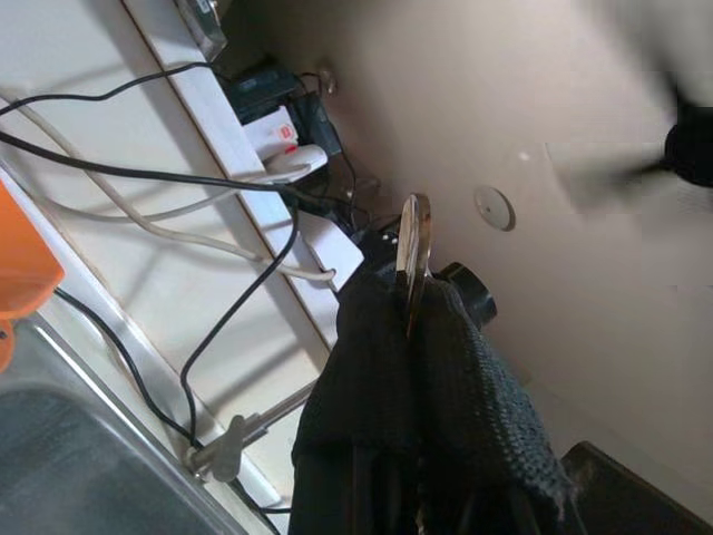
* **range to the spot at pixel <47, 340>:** 361mm.
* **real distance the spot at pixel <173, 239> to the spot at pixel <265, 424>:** 234mm.
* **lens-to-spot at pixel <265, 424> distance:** 513mm.
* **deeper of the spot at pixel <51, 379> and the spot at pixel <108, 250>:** The spot at pixel <108, 250>.
